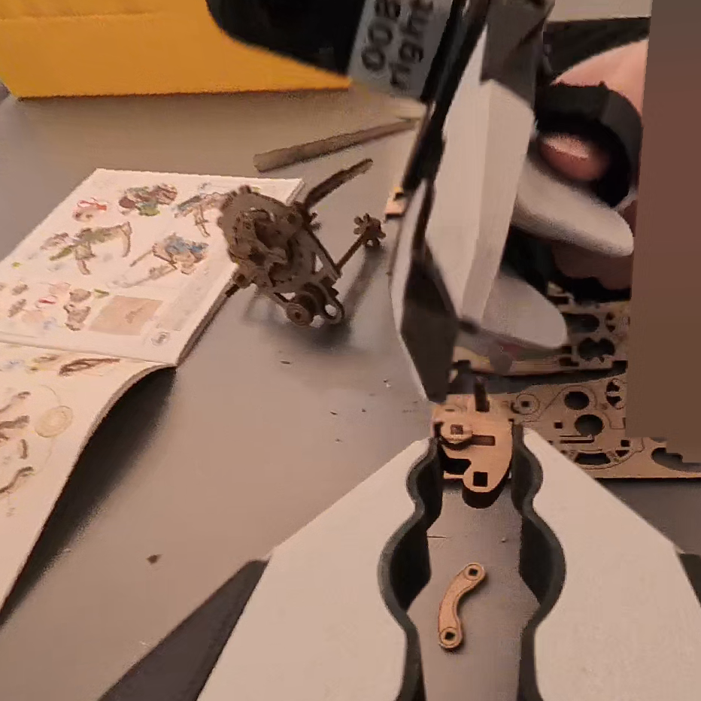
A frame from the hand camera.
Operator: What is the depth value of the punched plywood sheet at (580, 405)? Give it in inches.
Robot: 9.2
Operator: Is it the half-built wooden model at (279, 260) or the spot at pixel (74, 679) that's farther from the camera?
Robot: half-built wooden model at (279, 260)
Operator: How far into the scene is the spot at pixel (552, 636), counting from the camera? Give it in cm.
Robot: 7.0
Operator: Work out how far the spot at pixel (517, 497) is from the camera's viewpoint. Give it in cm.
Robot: 11.6
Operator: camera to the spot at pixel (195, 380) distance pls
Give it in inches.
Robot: 11.8
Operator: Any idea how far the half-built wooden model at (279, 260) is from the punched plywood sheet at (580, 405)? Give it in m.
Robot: 0.143
